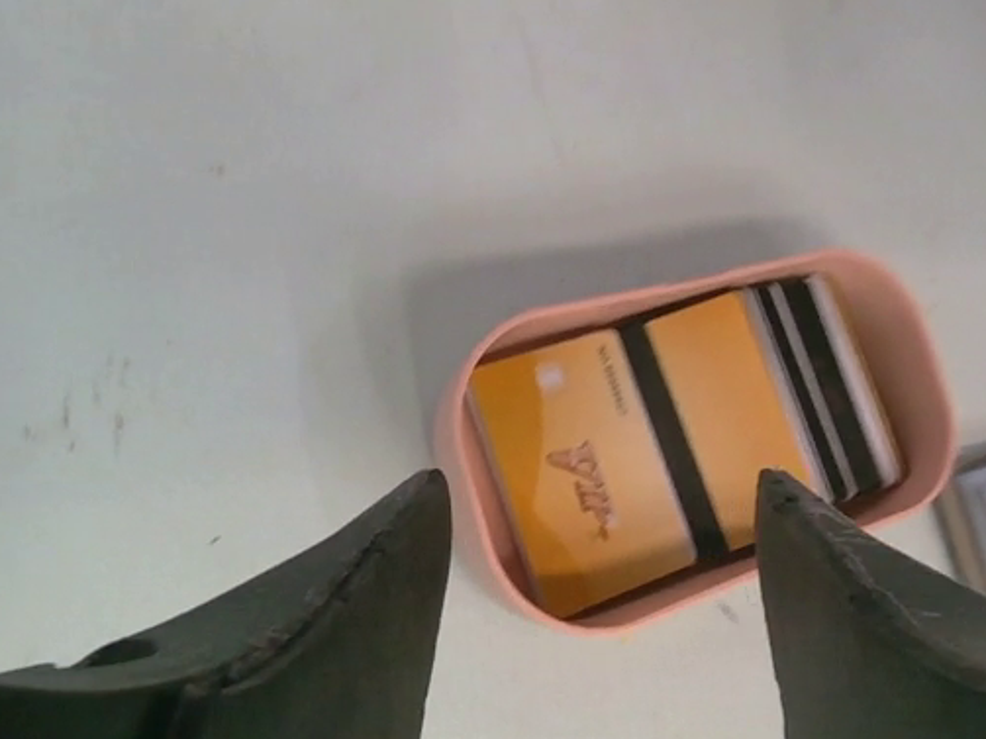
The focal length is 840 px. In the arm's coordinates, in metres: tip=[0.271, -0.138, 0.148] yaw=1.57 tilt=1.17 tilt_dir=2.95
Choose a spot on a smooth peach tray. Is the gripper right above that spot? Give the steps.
Smooth peach tray: pixel (890, 332)
Where the gripper would land: (433, 543)
Error right in the image ≈ 0.170 m
Error up in the image ≈ 0.083 m
Image right, in the arm's axes = (cos(yaw), sin(yaw)) = (cos(1.57), sin(1.57)) = (0.001, 1.000)
Image up, in the arm's axes = (-sin(yaw), cos(yaw)) = (-1.000, 0.001)
Move = error right × image right + error up × image up = 0.170 × (0.001, 1.000) + 0.083 × (-1.000, 0.001) = (-0.083, 0.170) m
Goal = tip + move = (0.271, -0.138) + (-0.083, 0.170) = (0.188, 0.032) m
Distance to move = √((-0.083)² + 0.170²) = 0.189 m
Lined up (within 0.02 m)? 0.189 ≥ 0.02, so no
